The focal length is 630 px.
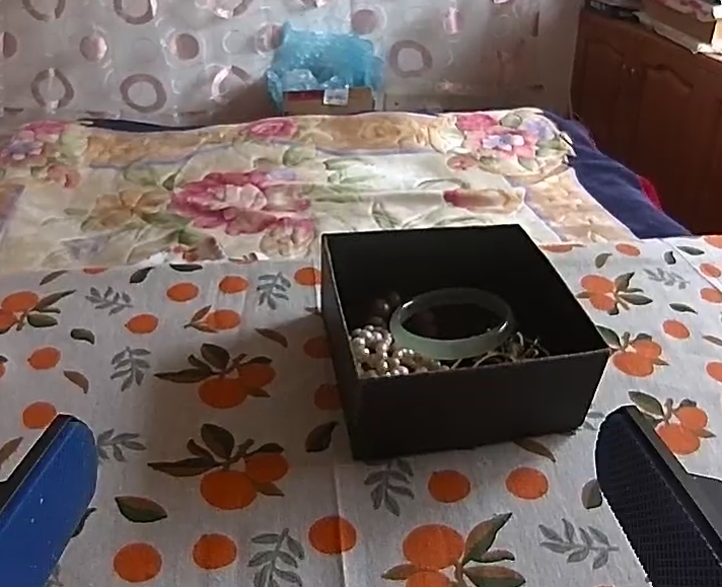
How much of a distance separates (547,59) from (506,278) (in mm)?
2067

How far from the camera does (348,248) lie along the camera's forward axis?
14.65 inches

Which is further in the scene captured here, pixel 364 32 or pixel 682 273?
pixel 364 32

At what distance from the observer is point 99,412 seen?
1.040 feet

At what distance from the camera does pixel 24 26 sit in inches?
68.78

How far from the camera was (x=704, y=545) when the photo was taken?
7.0 cm

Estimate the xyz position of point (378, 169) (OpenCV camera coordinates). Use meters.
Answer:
(0.038, -0.261, 1.305)

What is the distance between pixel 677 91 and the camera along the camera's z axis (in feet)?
5.503

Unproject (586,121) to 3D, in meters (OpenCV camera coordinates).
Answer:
(0.868, -0.647, 2.218)

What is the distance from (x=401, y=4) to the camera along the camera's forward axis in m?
1.998

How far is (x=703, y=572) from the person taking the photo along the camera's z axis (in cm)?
6.9

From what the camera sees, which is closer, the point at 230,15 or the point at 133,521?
the point at 133,521

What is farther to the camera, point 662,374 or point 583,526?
point 662,374

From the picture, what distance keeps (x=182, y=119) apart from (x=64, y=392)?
1.917m

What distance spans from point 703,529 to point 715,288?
43.9cm

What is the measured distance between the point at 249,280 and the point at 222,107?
180.6 cm

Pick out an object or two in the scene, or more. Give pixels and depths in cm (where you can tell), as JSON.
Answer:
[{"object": "pale green bangle", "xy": [453, 328]}, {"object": "orange-print cloth", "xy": [248, 567], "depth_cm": 25.0}, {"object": "white pearl strand", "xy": [380, 354]}, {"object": "bed", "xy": [248, 181], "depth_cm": 122.5}]

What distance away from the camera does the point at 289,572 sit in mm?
250
